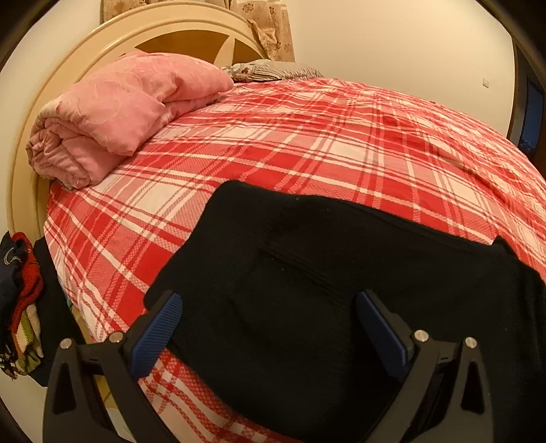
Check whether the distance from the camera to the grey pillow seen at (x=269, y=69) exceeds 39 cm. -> Yes.
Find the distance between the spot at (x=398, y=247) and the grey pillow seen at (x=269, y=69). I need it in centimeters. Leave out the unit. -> 110.3
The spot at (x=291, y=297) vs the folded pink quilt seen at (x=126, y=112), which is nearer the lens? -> spot at (x=291, y=297)
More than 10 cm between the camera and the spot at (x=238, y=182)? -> Yes.
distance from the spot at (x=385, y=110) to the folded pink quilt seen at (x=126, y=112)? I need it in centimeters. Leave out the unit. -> 57.1
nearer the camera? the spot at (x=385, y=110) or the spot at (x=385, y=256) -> spot at (x=385, y=256)
